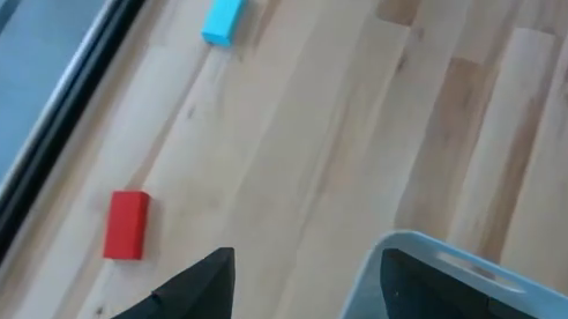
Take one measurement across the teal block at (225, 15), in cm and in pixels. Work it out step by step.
Real size ~ 3.0 cm
Opposite edges: (211, 10), (238, 20)
Apparent size = sqrt((238 - 211)**2 + (20 - 10)**2) = 29 px
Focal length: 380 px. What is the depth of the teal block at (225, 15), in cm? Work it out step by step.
Distance from the camera = focal length * real size / apparent size = 380 * 3.0 / 29 = 39.3 cm
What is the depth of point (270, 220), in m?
0.329
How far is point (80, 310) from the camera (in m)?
0.329
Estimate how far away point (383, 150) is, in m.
0.333
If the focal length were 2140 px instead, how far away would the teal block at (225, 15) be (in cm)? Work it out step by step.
Distance from the camera = focal length * real size / apparent size = 2140 * 3.0 / 29 = 221.4 cm
